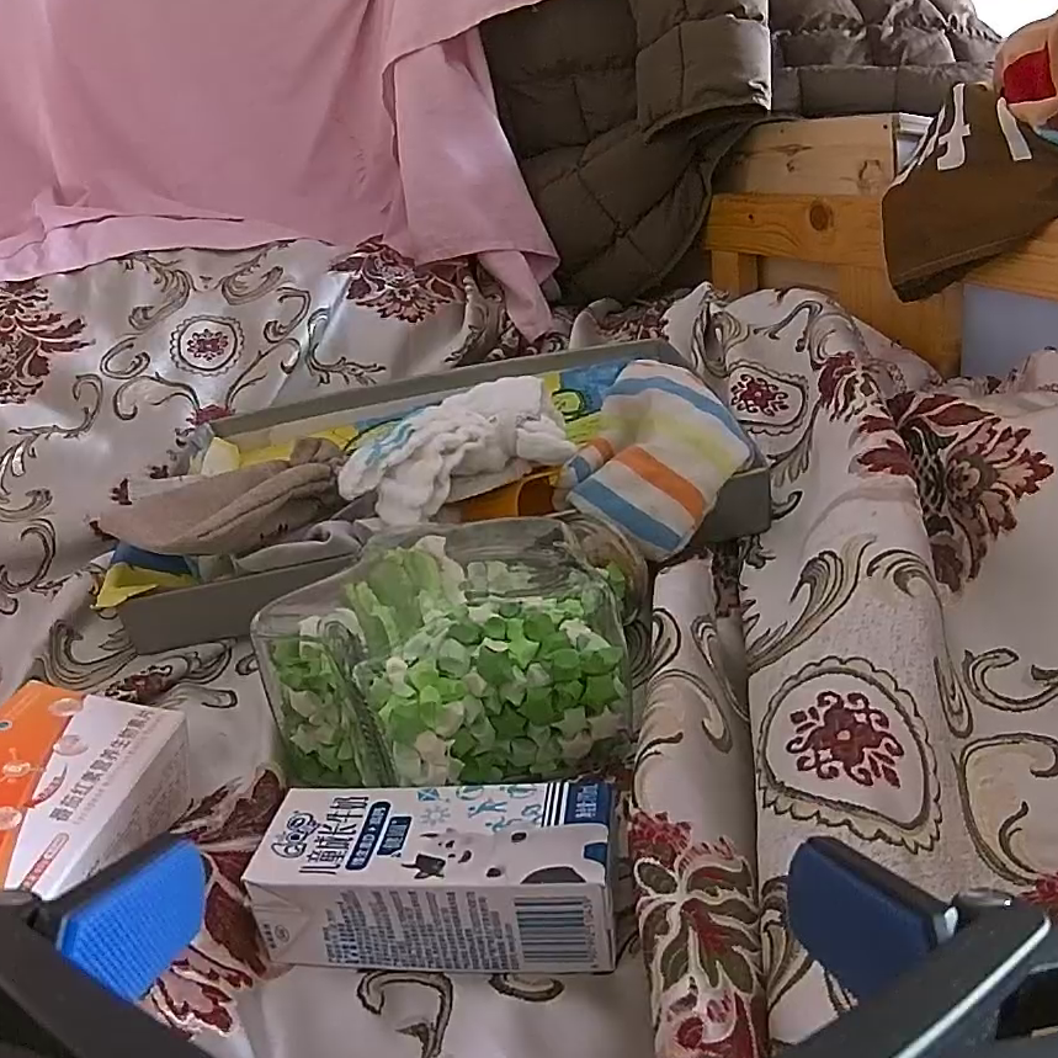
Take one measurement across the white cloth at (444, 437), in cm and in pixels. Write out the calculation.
Physical size ≈ 5.0 cm
Opposite edges: (431, 405), (468, 496)
Apparent size = √((468 − 431)² + (496 − 405)²) = 98 px
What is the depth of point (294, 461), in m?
0.501
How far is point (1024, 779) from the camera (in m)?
0.274
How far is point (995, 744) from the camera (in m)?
0.289
